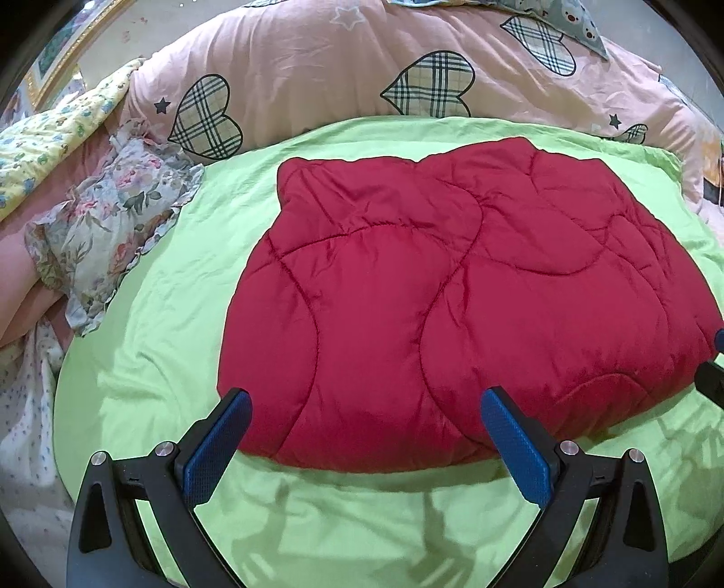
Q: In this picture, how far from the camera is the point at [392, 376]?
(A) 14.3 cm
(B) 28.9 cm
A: (A) 14.3 cm
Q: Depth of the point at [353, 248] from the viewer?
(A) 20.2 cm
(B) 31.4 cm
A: (A) 20.2 cm
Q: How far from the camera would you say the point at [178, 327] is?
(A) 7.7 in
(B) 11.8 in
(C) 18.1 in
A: (B) 11.8 in
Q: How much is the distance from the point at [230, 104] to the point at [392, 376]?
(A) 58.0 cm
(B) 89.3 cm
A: (A) 58.0 cm
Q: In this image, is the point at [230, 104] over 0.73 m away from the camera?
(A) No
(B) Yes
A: (A) No
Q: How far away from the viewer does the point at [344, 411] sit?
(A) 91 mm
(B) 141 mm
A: (B) 141 mm
